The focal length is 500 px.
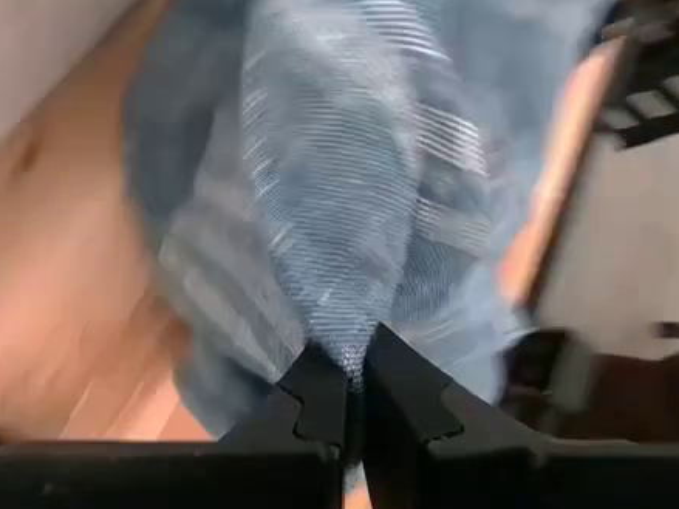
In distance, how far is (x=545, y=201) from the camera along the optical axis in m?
0.40

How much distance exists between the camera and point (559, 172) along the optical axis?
1.323ft

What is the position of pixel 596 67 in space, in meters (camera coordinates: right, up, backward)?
(0.212, 0.156, -0.434)

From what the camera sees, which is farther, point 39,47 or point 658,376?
point 658,376

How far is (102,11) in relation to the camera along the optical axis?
0.883 feet

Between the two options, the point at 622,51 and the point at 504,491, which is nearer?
the point at 504,491

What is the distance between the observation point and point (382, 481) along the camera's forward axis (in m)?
0.08

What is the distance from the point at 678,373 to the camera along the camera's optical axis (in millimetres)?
885

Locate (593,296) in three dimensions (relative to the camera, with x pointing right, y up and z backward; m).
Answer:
(0.665, -0.111, -1.377)

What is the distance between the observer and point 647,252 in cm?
148.9

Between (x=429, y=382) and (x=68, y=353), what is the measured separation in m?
0.23

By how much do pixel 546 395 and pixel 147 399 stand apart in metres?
0.24

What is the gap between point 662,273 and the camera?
4.949 ft

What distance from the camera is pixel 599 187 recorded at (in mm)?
1435

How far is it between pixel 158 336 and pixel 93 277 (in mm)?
46

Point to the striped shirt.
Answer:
(324, 174)

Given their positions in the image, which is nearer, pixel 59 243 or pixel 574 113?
pixel 59 243

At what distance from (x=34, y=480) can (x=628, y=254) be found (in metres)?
1.64
